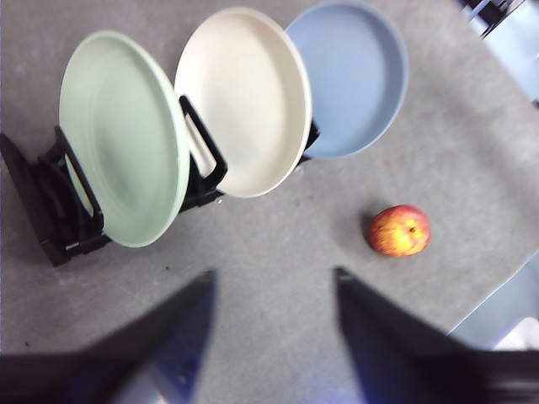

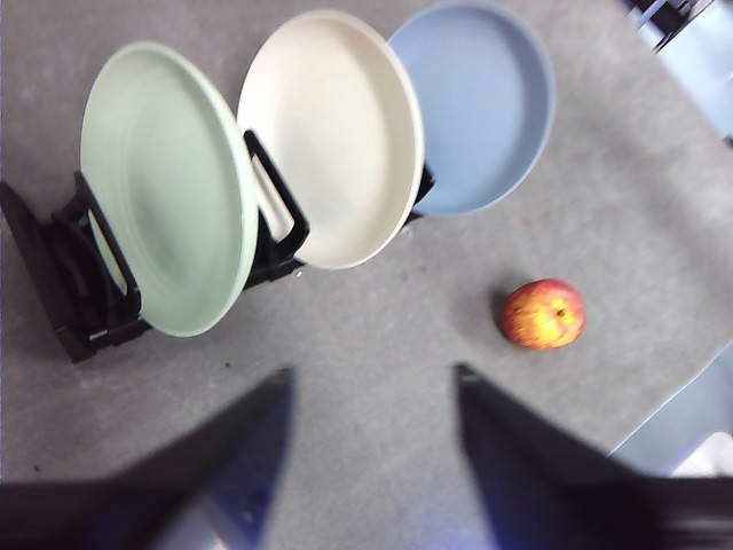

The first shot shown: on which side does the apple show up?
Right

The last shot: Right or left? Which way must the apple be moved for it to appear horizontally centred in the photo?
Left

